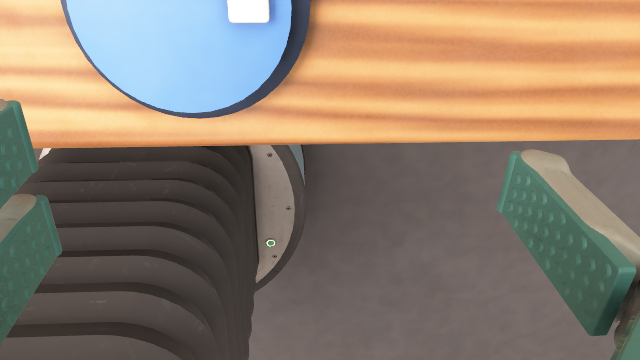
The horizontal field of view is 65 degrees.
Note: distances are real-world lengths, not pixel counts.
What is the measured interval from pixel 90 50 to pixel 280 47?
97 millimetres

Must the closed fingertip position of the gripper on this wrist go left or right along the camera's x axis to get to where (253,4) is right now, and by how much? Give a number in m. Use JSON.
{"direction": "left", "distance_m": 0.022}

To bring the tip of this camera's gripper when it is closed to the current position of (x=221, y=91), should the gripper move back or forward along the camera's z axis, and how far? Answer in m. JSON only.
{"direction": "forward", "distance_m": 0.137}

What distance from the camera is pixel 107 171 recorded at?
64.9 cm

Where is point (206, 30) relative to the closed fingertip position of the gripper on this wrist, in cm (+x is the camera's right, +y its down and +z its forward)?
(-4.7, -7.6, 12.1)

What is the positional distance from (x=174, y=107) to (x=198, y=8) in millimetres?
55

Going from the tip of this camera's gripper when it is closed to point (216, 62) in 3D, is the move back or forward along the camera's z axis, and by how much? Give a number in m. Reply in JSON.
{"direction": "forward", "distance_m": 0.129}

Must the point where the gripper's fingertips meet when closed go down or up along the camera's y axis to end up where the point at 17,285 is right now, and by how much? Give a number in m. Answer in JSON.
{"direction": "down", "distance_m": 0.024}

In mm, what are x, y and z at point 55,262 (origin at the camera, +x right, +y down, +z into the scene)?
(-252, 79, 476)

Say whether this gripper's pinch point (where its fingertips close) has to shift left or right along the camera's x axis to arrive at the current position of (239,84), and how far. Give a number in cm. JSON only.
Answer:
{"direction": "left", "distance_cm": 3.3}

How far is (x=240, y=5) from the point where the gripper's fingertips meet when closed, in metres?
0.14

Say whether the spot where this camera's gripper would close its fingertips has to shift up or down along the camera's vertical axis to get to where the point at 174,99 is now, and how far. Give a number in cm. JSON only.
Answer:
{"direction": "up", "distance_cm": 4.3}

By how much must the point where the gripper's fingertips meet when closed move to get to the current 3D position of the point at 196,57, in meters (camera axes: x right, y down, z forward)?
(-0.054, -0.064, 0.128)

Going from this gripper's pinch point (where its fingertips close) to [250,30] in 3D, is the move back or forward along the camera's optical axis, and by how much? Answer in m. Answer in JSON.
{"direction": "forward", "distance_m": 0.123}

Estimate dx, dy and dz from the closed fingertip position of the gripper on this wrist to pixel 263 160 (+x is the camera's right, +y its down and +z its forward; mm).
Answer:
(-88, -34, 739)

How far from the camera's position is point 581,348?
1484mm

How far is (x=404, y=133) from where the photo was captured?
0.32m

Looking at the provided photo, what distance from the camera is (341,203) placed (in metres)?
1.21

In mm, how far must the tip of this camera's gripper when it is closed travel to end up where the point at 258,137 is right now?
184

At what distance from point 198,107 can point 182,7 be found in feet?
0.17
